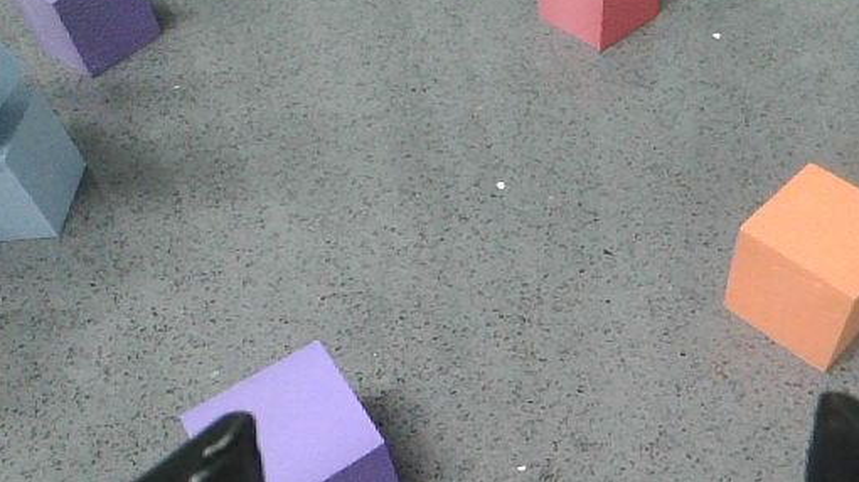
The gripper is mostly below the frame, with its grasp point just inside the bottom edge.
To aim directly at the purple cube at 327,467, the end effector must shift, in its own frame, down.
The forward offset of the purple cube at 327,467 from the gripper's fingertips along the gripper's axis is 16.5 centimeters.
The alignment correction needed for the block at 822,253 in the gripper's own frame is 12.6 centimeters to the right and 6.6 centimeters down.
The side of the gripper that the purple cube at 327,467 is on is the left.
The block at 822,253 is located 28.8 centimeters from the end effector's fingertips.
